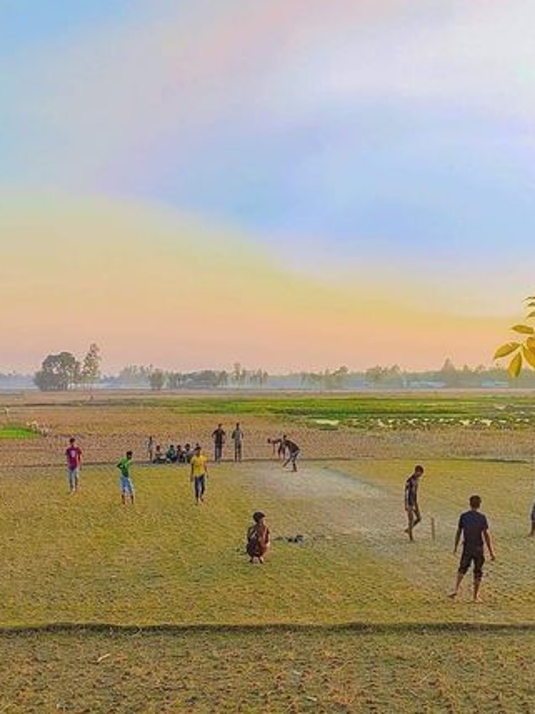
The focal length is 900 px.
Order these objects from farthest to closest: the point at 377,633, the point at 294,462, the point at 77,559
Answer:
the point at 294,462
the point at 77,559
the point at 377,633

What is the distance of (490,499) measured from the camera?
28349 mm

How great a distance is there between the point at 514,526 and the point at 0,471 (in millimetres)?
24425

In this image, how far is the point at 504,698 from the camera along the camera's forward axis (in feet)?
33.2

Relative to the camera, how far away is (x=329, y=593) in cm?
1542

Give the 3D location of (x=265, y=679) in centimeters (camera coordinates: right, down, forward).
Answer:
(-2, 388, 1093)

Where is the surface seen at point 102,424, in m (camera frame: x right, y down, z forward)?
(-14.40, 5.90, 79.94)

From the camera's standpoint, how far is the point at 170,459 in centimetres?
4216

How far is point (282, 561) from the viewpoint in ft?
59.9

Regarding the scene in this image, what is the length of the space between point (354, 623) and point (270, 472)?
933 inches

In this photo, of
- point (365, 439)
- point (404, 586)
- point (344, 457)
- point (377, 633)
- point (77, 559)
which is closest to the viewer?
point (377, 633)

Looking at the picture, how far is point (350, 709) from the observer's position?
32.2 feet

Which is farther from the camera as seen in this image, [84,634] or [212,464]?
[212,464]

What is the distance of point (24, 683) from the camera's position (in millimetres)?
10999

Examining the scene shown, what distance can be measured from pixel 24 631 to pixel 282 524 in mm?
10493

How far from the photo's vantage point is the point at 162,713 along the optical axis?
32.3 ft

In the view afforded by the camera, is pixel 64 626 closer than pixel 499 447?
Yes

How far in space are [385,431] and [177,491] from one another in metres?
38.4

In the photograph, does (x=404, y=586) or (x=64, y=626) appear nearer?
(x=64, y=626)

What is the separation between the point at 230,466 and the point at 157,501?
12111 mm

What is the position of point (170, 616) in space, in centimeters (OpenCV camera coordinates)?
(-148, 399, 1405)

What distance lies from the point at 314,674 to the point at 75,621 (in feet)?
14.0

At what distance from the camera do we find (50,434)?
2580 inches
